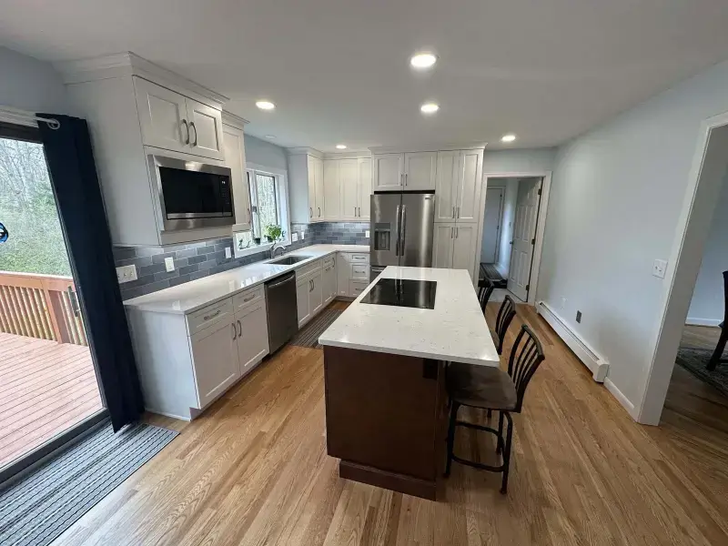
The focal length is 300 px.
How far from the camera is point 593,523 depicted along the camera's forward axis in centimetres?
151

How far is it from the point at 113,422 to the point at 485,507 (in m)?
2.46

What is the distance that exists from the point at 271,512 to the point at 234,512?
0.20 m

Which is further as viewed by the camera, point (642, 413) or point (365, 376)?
point (642, 413)

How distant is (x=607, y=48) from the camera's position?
62.1 inches

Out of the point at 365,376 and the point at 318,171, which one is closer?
the point at 365,376

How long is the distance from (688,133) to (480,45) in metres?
1.59

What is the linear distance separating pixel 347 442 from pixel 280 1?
2.16 meters

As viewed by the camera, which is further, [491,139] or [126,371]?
[491,139]

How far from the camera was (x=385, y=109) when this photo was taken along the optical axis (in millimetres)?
2602

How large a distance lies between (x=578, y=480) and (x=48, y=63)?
3.97 meters

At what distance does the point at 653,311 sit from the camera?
215 centimetres

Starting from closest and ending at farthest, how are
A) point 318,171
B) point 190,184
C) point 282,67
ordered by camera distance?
point 282,67 < point 190,184 < point 318,171

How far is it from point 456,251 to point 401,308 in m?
2.75

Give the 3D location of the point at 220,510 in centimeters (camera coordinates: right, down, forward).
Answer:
(-76, 126, 157)

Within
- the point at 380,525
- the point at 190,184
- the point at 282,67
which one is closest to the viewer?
the point at 380,525

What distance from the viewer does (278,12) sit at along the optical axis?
1.29 metres

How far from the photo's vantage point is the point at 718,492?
5.46 feet

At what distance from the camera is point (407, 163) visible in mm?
4281

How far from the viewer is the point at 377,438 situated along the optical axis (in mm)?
1646

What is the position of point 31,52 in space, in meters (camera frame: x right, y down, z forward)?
(-1.81, -1.20, 1.61)

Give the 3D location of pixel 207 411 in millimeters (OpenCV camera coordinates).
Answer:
(-1228, 1092, 2328)

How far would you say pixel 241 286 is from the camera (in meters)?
2.60
